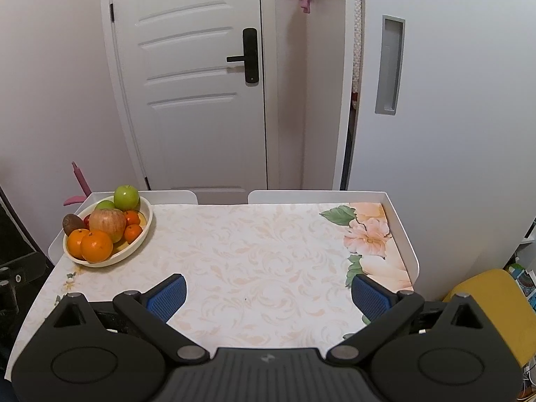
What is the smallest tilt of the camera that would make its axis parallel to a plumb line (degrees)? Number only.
53

